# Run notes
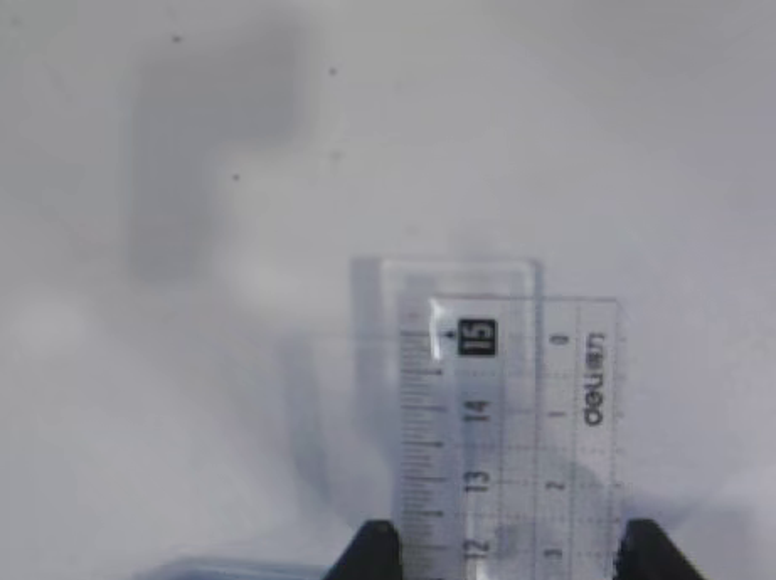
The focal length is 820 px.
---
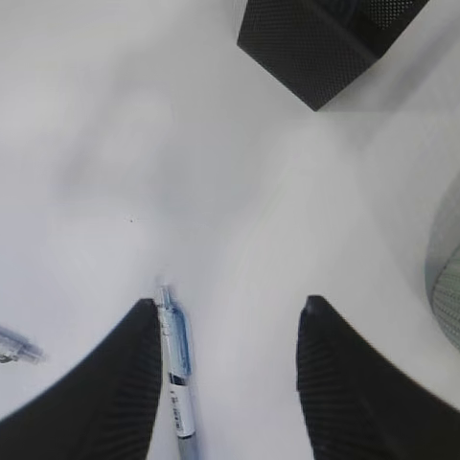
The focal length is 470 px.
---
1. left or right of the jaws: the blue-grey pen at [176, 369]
left
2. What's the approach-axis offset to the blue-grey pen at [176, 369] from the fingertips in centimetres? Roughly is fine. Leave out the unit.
14
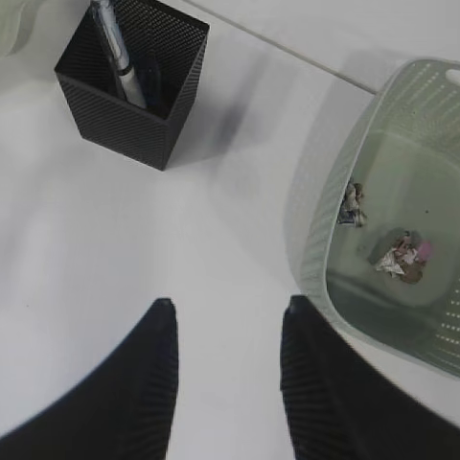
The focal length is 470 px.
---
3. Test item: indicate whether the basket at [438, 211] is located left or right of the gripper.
right
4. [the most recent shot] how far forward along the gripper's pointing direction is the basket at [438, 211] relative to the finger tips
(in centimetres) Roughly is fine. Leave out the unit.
27
